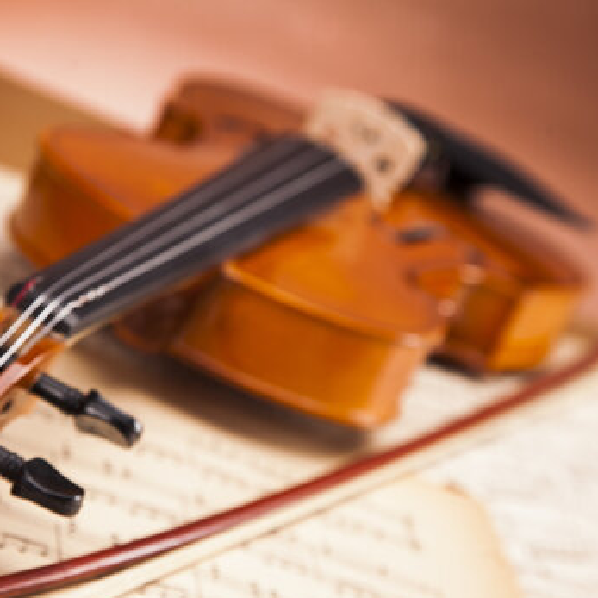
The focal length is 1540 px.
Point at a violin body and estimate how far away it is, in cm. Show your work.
Location: (305, 278)
Edges: (31, 185), (554, 340)
Apparent span = √((554 - 31)² + (340 - 185)²) = 545 px
Real span ≈ 22.3 cm
Distance from the camera = focal length · real span / apparent span = 1540 · 22.3 / 545 = 63.0 cm
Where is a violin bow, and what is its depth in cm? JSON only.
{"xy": [235, 521], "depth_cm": 52.5}
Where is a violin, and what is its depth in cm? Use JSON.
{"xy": [102, 290], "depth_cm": 52.8}
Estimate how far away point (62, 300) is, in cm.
50.8
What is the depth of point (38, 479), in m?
0.450
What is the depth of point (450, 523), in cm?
61.7
